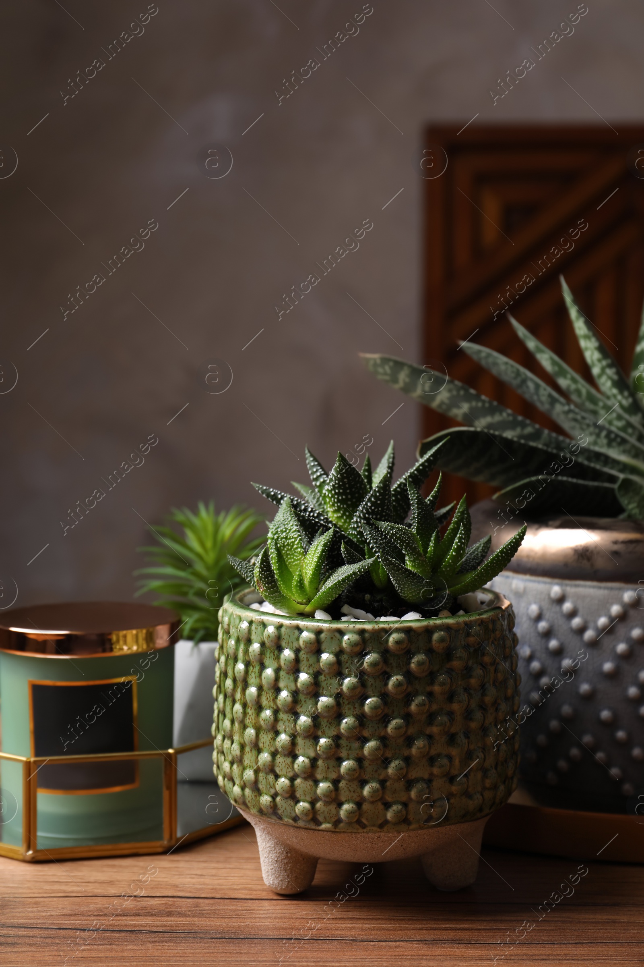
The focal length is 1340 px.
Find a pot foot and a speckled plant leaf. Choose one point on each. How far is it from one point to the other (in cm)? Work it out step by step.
Pot foot: at (455, 857), depth ≈ 54.8 cm
Speckled plant leaf: at (461, 401), depth ≈ 64.1 cm
Gap across the image ≈ 19.2 cm
Depth gap = 64.1 − 54.8 = 9.3 cm
Total distance = √(gap across the image² + depth gap²) = √(19.2² + 9.3²) = 21.3 cm
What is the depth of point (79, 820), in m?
0.58
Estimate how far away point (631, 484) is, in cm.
61.0
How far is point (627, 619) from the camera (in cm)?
57.3
